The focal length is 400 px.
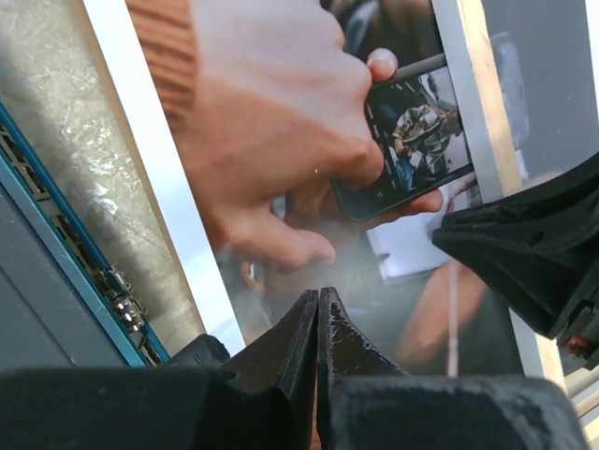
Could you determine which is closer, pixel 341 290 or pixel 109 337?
pixel 109 337

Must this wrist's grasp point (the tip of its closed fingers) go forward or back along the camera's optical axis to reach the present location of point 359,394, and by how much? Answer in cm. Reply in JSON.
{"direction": "back", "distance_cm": 11.6}

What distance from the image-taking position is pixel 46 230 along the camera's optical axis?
6.28 inches

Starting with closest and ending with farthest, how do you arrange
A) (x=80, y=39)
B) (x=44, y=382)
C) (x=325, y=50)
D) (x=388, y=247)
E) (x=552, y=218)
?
1. (x=44, y=382)
2. (x=552, y=218)
3. (x=80, y=39)
4. (x=325, y=50)
5. (x=388, y=247)

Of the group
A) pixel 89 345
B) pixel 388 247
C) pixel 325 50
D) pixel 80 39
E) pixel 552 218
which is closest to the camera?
pixel 552 218

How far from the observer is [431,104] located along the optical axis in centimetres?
22.7

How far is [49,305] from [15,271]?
0.02 metres

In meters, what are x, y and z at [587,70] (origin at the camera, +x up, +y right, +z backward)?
(0.103, 0.192, -0.248)

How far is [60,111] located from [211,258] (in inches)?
3.72

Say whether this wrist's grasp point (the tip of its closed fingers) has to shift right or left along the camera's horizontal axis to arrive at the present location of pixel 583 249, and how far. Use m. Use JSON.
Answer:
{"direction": "right", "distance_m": 0.091}

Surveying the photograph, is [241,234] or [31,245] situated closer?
[31,245]

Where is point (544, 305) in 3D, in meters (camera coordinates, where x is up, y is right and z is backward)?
(-0.037, 0.113, -0.174)

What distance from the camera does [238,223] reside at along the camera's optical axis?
213 mm

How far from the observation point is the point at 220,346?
0.577 feet

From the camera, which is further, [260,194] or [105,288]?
[260,194]

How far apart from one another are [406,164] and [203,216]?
11.6cm

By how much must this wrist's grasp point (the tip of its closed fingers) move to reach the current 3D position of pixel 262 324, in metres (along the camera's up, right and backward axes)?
(-0.028, -0.028, -0.075)

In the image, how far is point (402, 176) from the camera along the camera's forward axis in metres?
0.23

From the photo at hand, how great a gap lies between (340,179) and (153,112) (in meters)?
0.10

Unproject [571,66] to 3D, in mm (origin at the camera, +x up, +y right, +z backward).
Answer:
(104, 178, -245)

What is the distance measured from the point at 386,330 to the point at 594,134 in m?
0.20

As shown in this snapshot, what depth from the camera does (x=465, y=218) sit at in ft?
0.69

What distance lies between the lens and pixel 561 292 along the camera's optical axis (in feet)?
0.54

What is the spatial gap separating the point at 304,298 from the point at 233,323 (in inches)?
3.79

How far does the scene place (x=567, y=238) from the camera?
5.04 inches

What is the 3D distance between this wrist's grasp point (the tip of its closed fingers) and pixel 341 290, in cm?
8.5

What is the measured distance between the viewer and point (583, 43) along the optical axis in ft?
0.81
